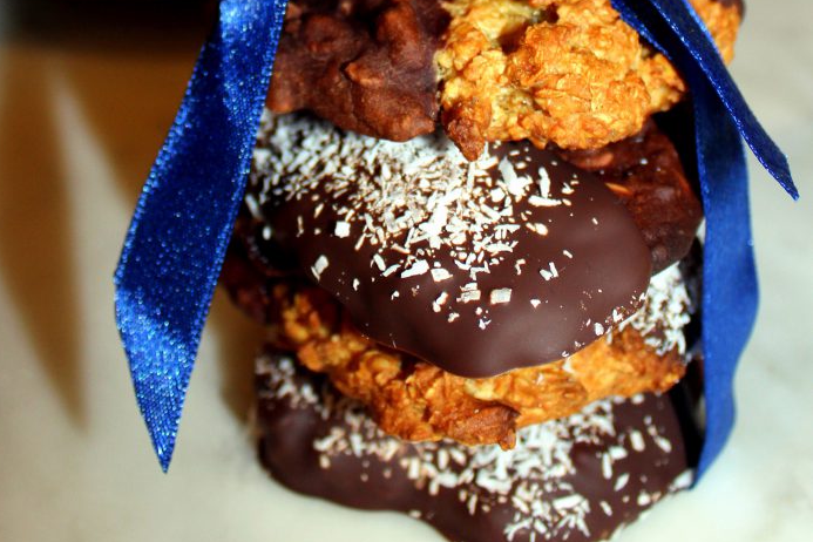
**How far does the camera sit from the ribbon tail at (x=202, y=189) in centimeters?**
28.9 cm

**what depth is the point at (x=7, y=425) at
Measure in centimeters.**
33.9 cm

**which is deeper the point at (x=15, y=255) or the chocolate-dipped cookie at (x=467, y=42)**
the point at (x=15, y=255)

